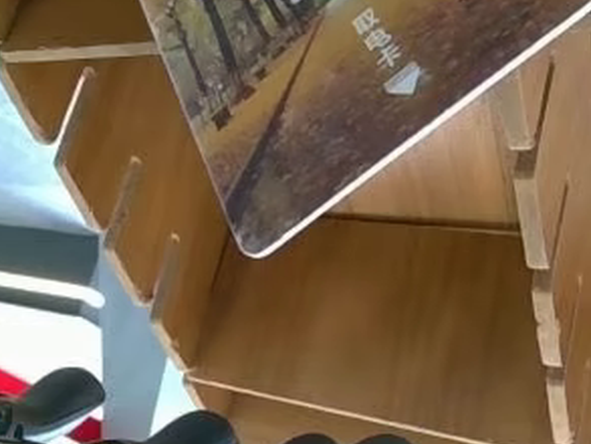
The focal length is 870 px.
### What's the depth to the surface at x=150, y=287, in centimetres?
~20.9 centimetres.

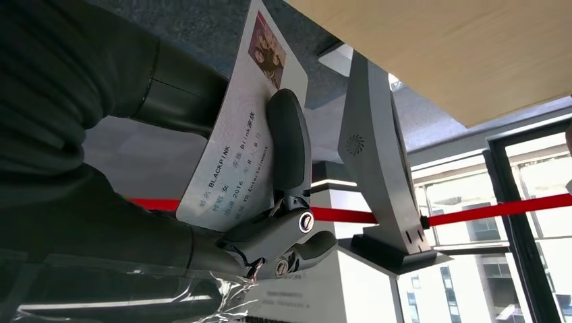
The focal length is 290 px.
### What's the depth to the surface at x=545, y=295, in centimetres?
~254.5 centimetres.

